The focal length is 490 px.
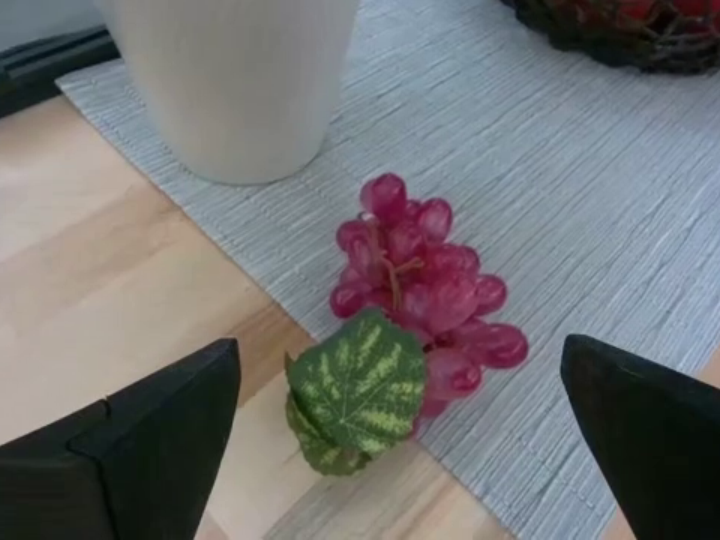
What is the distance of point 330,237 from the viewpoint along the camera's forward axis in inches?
9.94

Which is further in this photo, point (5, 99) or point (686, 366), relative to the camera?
point (5, 99)

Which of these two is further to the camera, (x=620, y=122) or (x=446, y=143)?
(x=620, y=122)

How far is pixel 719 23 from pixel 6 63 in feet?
1.410

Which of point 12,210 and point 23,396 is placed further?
point 12,210

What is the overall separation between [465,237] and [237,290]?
12.2 cm

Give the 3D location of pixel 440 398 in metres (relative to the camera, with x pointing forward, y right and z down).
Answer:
(0.157, 0.026, 0.042)

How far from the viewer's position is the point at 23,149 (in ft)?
0.866

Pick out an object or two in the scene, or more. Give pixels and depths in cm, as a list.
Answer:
- purple grapes (420,294): 17.9 cm

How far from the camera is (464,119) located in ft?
1.036

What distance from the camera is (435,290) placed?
0.571 ft

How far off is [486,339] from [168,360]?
133mm

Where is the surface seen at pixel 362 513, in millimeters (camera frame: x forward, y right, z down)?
(183, 1, 93)

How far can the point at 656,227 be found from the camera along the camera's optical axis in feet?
0.924

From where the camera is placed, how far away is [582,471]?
200 millimetres

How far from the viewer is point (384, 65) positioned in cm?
33.8

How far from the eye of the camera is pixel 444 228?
211mm

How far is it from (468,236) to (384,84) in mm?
131
